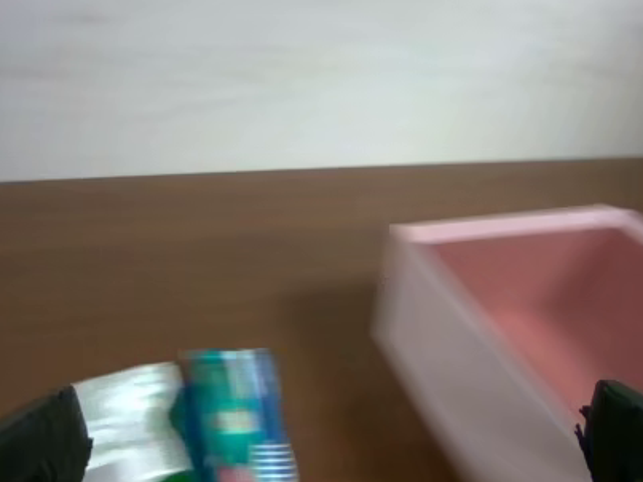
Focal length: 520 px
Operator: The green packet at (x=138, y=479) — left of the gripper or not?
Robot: Yes.
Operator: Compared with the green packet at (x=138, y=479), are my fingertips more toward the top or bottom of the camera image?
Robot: The fingertips are nearer the top of the camera image than the green packet at (x=138, y=479).
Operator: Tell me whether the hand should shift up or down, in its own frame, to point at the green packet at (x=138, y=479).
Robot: For pointing at the green packet at (x=138, y=479), the required vertical shift in the gripper's own frame is down.
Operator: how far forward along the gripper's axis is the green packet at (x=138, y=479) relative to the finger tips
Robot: The fingertips would draw level with the green packet at (x=138, y=479) after a forward move of 8.7 centimeters.
